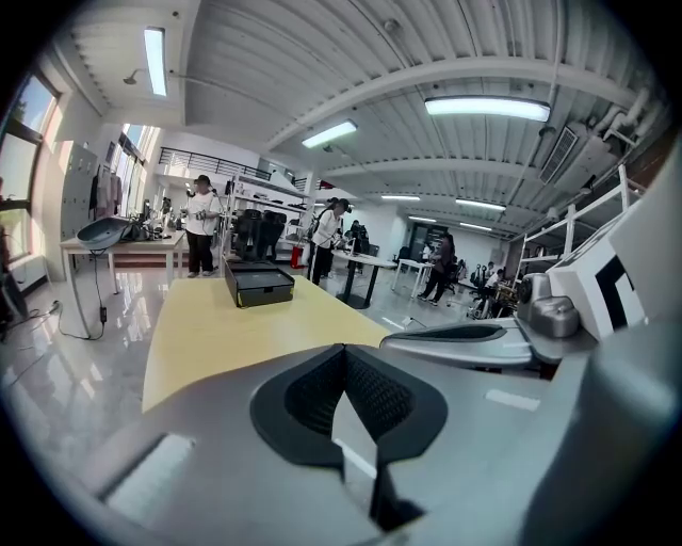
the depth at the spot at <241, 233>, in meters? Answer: 5.753
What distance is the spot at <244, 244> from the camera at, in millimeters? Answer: 5581
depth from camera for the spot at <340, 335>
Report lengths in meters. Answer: 1.010
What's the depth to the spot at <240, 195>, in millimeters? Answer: 6359
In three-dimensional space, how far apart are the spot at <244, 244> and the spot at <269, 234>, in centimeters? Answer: 116.3
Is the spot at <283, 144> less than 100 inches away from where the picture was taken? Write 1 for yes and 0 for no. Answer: 0
